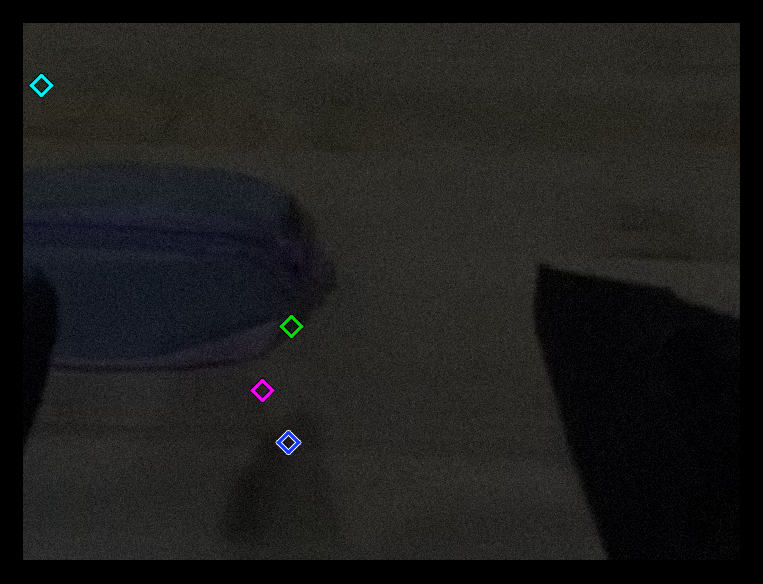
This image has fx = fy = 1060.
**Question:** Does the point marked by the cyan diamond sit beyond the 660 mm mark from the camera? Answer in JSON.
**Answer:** {"estimate": false}

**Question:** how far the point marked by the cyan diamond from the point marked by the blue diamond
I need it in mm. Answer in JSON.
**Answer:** {"estimate_mm": 206}

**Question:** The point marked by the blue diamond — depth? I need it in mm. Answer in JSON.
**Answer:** {"estimate_mm": 457}

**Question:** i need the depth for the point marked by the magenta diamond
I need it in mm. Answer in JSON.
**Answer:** {"estimate_mm": 462}

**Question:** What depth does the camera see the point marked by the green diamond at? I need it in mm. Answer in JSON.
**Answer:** {"estimate_mm": 463}

